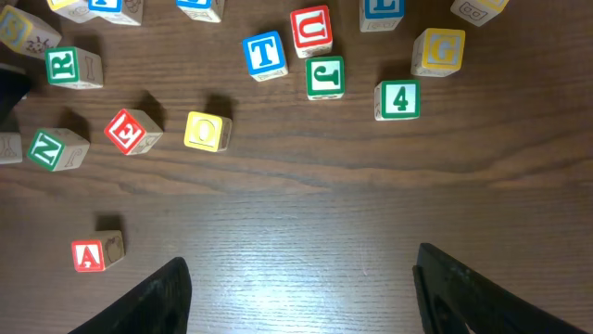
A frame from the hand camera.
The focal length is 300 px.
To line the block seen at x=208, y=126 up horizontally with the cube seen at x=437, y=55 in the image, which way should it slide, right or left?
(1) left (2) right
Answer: (2) right
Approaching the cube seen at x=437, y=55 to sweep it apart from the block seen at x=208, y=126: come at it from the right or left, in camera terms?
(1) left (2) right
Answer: (1) left
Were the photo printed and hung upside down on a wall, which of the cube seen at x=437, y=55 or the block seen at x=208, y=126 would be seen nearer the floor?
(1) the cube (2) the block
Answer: (1) the cube
